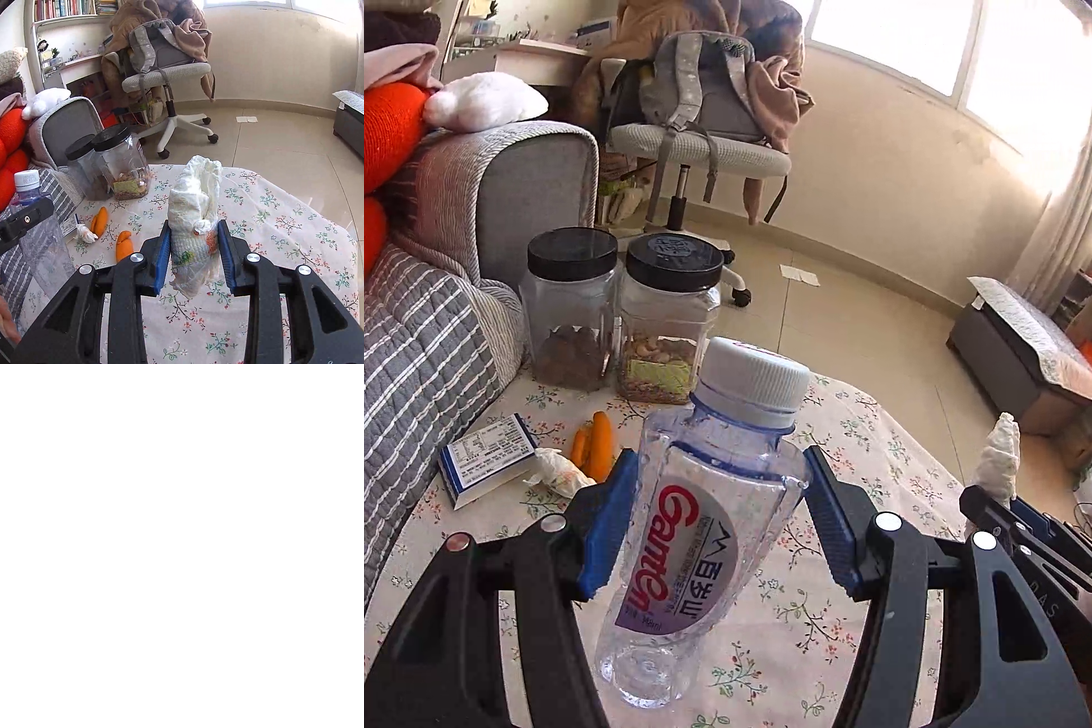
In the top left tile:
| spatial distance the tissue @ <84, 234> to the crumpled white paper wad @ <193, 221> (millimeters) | 319 |
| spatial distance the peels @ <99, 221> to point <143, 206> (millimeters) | 108 |
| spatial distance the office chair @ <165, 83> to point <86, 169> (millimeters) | 595 |
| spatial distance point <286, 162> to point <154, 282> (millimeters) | 931 |
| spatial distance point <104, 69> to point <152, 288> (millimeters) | 1188 |
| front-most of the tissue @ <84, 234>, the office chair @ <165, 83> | tissue |
